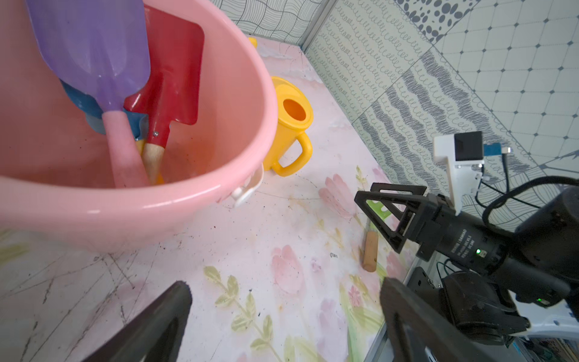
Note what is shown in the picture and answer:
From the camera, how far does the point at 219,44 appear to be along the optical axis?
202 millimetres

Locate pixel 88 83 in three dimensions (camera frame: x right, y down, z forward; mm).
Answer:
(-161, -71, 165)

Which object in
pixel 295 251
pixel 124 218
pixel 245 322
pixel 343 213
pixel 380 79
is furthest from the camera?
pixel 380 79

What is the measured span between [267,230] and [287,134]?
0.471 feet

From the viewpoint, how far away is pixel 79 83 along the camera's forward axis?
0.530ft

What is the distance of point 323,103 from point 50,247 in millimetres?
614

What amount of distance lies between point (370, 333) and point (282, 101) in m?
0.38

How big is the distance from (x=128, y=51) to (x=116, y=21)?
0.069ft

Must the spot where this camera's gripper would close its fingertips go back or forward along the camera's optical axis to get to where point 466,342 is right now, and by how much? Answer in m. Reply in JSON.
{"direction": "back", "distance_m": 0.035}

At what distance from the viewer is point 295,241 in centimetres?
34.0

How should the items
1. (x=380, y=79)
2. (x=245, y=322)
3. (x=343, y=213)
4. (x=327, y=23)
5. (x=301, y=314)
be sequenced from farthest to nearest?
(x=327, y=23)
(x=380, y=79)
(x=343, y=213)
(x=301, y=314)
(x=245, y=322)

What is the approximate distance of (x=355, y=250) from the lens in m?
0.40

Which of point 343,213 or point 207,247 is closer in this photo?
point 207,247

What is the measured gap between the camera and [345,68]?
2.320ft

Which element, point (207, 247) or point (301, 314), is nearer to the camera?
point (207, 247)

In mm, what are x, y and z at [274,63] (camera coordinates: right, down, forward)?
(-32, -301, 577)

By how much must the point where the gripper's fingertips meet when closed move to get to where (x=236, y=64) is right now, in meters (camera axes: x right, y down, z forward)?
(-0.049, -0.154, 0.105)

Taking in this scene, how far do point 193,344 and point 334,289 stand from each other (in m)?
0.22

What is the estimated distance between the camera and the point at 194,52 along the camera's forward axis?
0.670 feet

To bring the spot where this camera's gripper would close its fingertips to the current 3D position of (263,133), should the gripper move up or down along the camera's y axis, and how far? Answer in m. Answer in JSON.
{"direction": "up", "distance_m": 0.080}

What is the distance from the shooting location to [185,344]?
21.2 centimetres

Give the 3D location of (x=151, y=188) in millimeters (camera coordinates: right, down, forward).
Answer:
(-62, 5, 94)

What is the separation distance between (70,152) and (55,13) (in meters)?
0.14

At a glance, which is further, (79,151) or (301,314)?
(301,314)

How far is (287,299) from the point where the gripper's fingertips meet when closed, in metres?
0.23

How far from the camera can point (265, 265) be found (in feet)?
0.97

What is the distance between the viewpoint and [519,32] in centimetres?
42.5
